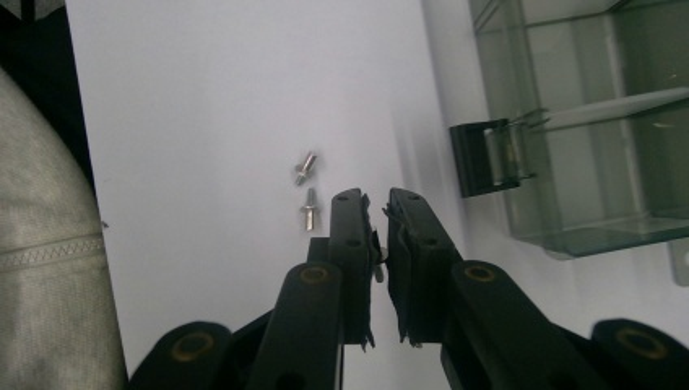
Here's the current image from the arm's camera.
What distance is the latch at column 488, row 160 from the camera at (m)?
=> around 0.131 meters
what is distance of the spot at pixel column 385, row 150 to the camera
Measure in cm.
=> around 15.9 centimeters
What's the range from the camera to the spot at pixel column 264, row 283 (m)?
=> around 0.159 meters
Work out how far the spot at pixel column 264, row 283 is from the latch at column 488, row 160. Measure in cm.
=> around 10.8 centimeters
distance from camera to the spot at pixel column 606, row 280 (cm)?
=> around 16.1 centimeters
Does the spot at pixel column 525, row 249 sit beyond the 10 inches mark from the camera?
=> no
